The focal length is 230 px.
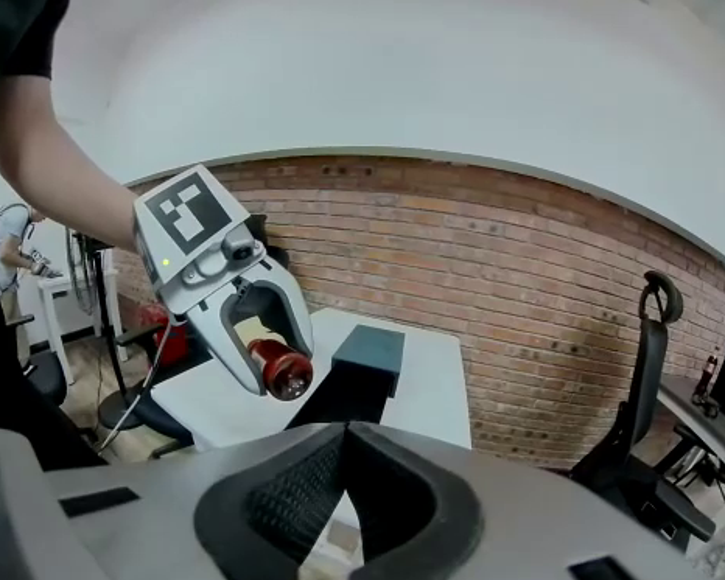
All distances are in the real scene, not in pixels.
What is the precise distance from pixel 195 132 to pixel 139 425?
5.766ft

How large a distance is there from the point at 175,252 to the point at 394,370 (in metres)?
0.445

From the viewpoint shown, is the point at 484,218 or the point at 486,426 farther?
the point at 486,426

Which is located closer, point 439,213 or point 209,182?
point 209,182

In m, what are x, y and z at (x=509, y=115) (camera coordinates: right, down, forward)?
(0.554, -0.655, 0.705)

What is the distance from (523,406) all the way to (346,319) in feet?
3.170

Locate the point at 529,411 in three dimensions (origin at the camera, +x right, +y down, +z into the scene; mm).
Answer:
(838, 579, 948)

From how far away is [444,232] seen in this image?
95.4 centimetres

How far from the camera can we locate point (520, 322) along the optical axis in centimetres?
91.9

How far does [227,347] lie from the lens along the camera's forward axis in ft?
0.579

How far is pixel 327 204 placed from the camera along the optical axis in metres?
1.059

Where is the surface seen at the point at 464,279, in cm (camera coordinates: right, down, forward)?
(43.0, -4.9, 95.9)

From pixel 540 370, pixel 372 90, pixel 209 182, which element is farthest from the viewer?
pixel 540 370

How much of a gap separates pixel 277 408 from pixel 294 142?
1033 mm

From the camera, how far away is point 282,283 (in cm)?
23.0

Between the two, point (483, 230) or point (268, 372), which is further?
point (483, 230)

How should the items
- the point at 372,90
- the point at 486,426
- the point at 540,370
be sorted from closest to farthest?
the point at 372,90
the point at 540,370
the point at 486,426

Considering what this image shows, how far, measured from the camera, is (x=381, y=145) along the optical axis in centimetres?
84.3

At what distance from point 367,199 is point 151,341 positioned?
3.840 ft

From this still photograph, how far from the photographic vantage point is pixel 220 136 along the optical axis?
39.77 inches

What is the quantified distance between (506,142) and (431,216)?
1.340ft

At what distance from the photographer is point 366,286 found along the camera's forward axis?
1070 mm

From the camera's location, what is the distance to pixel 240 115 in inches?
37.97
